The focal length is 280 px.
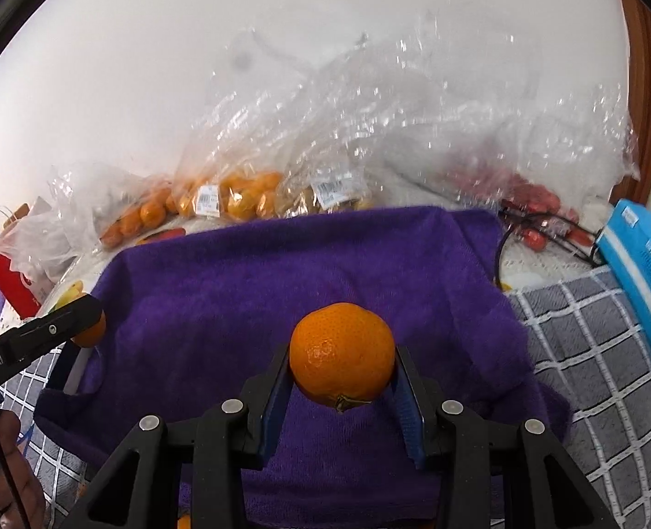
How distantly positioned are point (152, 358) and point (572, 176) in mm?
456

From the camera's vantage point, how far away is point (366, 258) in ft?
0.733

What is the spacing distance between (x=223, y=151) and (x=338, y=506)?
0.348 meters

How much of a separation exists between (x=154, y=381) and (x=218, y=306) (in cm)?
8.0

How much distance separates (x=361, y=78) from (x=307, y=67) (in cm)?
8.7

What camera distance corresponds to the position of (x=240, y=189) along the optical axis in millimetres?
304

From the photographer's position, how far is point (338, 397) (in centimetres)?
9.3

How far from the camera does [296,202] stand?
27.6cm

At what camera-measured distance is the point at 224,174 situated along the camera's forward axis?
12.38 inches

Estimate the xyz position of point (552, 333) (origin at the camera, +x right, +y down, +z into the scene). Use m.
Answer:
(0.155, 0.045, 0.144)

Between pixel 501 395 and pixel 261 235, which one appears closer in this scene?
pixel 501 395

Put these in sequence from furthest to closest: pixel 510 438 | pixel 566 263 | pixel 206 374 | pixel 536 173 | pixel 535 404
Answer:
pixel 536 173, pixel 566 263, pixel 206 374, pixel 535 404, pixel 510 438

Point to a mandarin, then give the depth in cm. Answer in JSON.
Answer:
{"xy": [342, 353], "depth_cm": 9.4}

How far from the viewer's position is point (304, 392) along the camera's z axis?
0.099m

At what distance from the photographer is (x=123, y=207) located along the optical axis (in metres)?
0.305

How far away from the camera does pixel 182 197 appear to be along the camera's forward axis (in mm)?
352

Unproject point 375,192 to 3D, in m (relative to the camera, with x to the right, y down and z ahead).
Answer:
(0.045, -0.066, 0.251)

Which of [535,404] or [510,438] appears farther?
[535,404]
